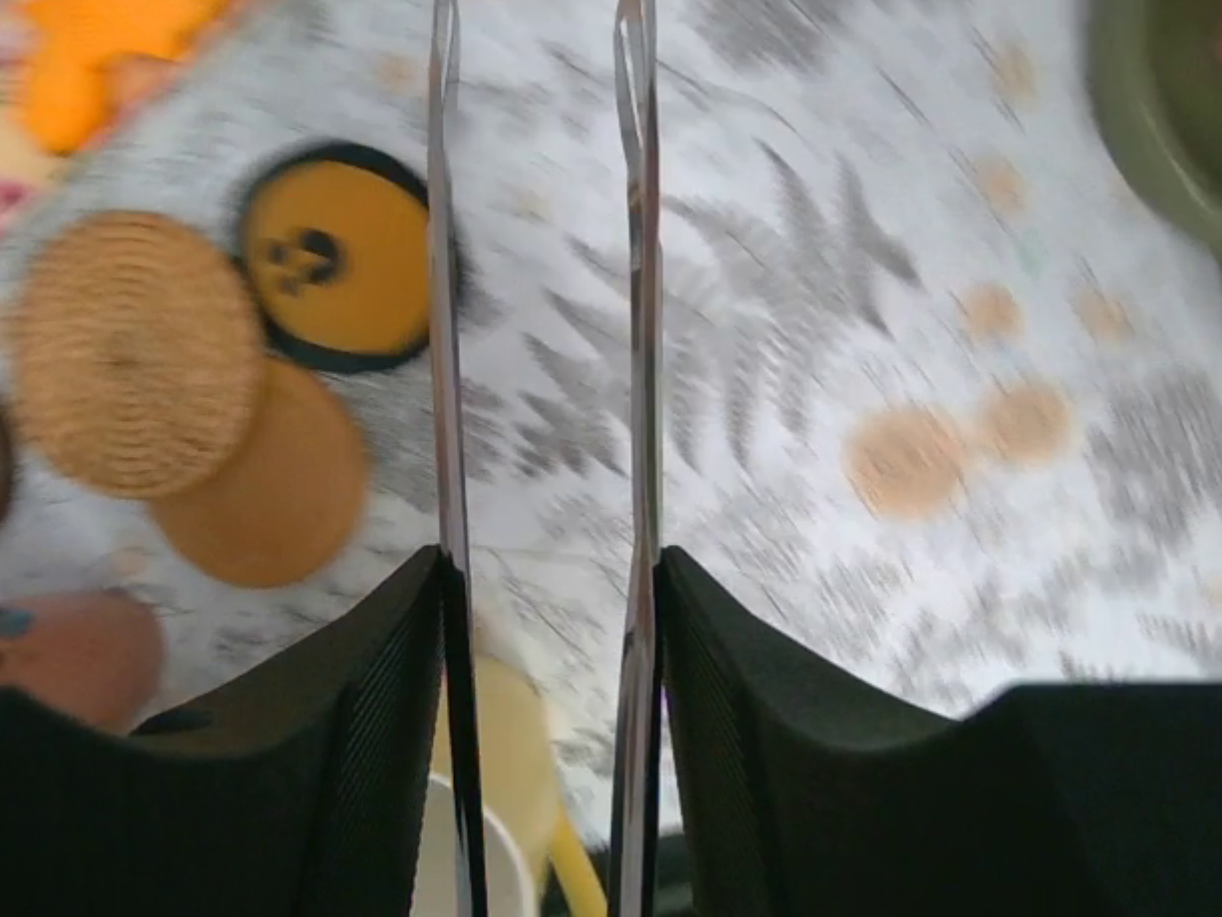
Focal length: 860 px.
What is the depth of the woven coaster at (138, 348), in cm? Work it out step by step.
Physical span: about 10.5 cm
Opposite edges: (137, 212), (137, 498)
Span in the image = 498 - 212 = 286 px
Distance from the camera = focal length * physical span / span in the image = 860 * 10.5 / 286 = 31.6 cm
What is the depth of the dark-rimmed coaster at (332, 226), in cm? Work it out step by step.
Physical span: about 8.2 cm
Opposite edges: (332, 142), (332, 372)
Span in the image = 372 - 142 = 230 px
Distance from the camera = focal length * physical span / span in the image = 860 * 8.2 / 230 = 30.7 cm
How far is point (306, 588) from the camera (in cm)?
33.5
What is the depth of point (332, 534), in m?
0.32
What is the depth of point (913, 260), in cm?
29.0
